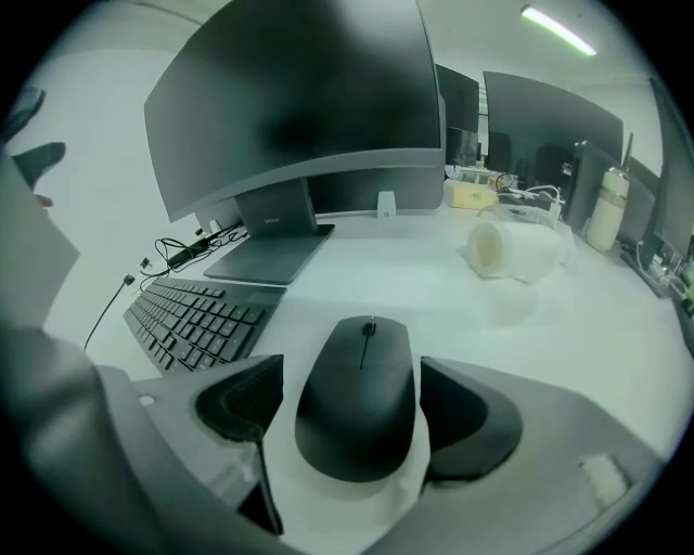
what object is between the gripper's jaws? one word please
mouse
Compute the depth of the mouse at (361, 396) in camera coordinates.
8.2 cm
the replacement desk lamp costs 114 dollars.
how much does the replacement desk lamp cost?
it costs 114 dollars.
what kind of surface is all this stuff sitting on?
a white office desk
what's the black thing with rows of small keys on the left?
it's a computer keyboard.
Work out how far the surface at (226, 333) is from the camera's viewpoint.
12.4 cm
